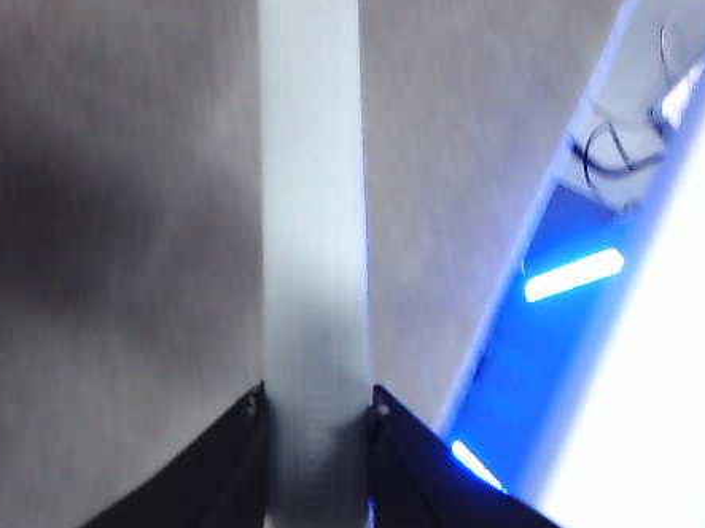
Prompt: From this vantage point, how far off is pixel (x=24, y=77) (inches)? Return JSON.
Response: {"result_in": 9.4}

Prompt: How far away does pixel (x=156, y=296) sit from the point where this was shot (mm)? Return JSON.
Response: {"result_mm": 239}

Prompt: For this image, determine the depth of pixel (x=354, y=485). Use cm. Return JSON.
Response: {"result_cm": 11.7}

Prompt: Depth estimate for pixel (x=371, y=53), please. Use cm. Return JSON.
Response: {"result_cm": 25.6}

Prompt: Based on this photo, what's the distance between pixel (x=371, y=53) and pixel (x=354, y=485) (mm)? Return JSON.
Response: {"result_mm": 178}

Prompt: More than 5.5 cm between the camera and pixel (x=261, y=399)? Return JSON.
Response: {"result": true}

